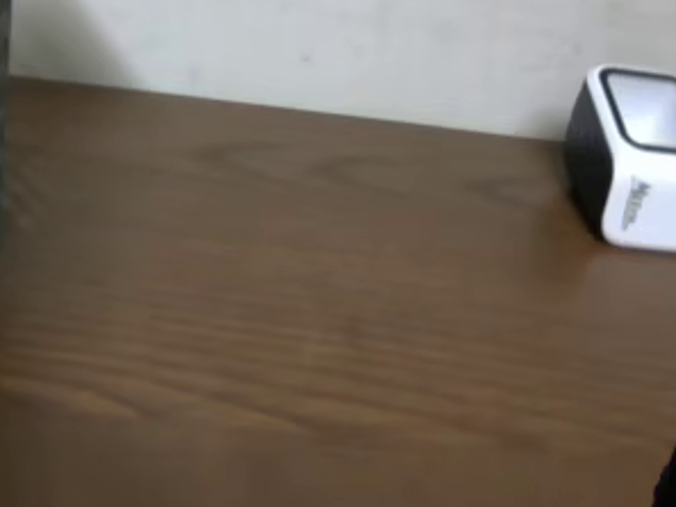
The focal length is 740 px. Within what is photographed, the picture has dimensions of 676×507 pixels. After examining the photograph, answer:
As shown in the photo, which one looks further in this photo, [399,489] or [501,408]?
[501,408]

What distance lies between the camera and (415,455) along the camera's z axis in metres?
0.33

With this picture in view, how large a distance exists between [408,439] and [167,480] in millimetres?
107

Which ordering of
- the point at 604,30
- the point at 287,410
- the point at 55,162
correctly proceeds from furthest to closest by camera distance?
1. the point at 604,30
2. the point at 55,162
3. the point at 287,410

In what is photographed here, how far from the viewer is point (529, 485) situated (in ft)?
1.07

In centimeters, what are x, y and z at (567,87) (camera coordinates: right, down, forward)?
(19.0, -13.9, 61.8)

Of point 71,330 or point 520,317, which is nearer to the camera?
point 71,330

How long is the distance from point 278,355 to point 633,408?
178 millimetres

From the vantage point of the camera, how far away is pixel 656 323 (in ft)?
1.44

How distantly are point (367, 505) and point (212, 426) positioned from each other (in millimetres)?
74

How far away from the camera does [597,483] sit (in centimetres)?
33.3

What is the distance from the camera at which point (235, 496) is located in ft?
0.97

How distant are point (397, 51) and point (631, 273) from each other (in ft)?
0.83

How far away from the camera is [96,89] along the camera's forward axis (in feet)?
1.95

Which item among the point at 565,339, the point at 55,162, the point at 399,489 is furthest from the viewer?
the point at 55,162

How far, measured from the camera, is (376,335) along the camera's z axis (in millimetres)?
392

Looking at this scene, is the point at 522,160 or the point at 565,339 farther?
the point at 522,160

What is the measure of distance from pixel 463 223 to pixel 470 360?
138 mm

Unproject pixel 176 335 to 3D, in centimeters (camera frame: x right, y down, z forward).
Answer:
(-8.1, 4.0, 36.7)

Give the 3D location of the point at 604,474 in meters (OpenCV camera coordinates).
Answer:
(0.118, 0.098, 0.338)

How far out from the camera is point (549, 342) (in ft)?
1.34

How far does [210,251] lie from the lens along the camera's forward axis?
1.413ft

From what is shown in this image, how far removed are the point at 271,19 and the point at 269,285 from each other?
0.855ft
